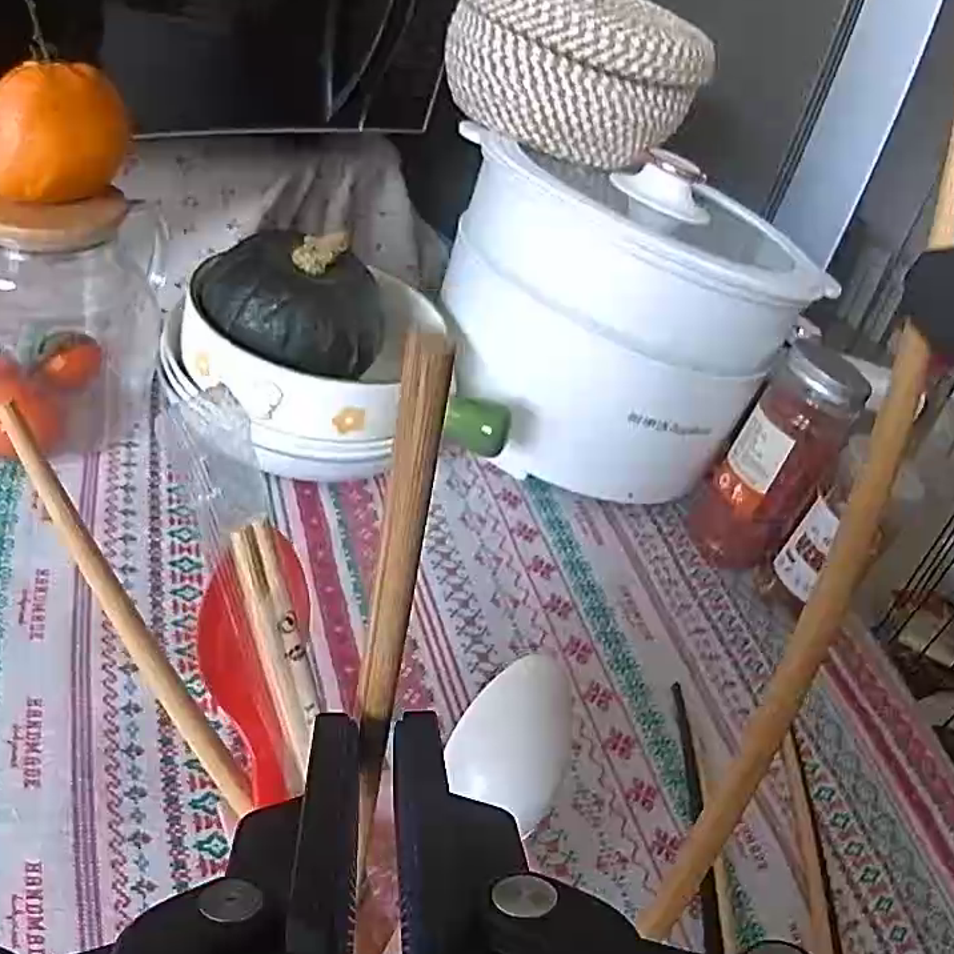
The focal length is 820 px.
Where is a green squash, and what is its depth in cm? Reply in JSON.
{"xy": [293, 300], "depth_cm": 40.3}
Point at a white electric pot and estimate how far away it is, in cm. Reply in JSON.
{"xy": [626, 312], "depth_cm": 41.4}
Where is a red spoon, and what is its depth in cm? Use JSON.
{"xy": [227, 661], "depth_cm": 17.3}
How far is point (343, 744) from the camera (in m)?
0.113
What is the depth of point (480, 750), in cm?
19.3
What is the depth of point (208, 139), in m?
0.570
